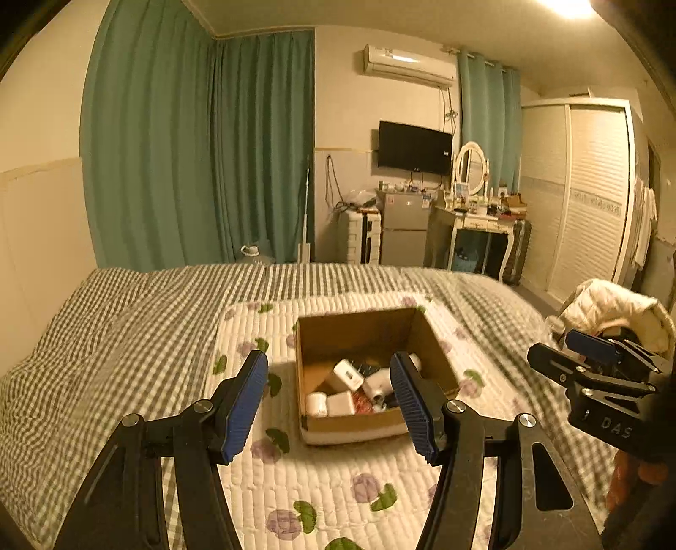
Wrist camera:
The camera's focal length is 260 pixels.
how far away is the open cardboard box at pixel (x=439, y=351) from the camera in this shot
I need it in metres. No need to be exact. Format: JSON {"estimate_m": 0.4}
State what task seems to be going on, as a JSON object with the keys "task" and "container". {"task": "picking up or sorting small items with hand-held grippers", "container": "open cardboard box"}
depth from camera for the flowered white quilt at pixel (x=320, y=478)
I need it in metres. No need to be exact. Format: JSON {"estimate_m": 0.3}
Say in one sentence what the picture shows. The picture shows a bedroom seen from a gripper's camera, with an open box of small items on the bed in front of the jaws.
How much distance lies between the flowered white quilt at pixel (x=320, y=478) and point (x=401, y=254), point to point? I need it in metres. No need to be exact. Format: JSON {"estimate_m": 2.0}
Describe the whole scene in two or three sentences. An open cardboard box holding several small white items sits on a flowered white quilt, on a bed with a checked cover. Black gripper jaws with blue pads reach in from the bottom, and another gripper is visible at the right. Behind the bed are green curtains, a wall-mounted TV, an air conditioner, a small fridge, a dressing table with a mirror and a white wardrobe.
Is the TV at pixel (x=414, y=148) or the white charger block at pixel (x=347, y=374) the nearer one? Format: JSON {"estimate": "white charger block"}
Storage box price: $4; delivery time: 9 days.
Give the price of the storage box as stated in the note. $4
